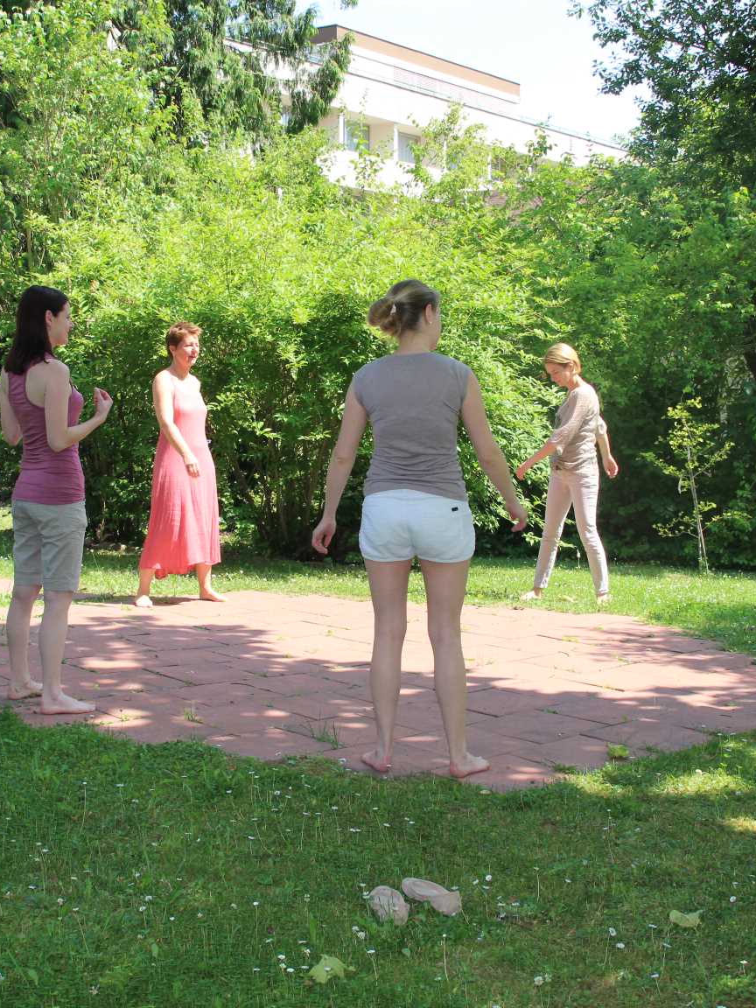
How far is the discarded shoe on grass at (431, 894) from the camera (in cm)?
341.0
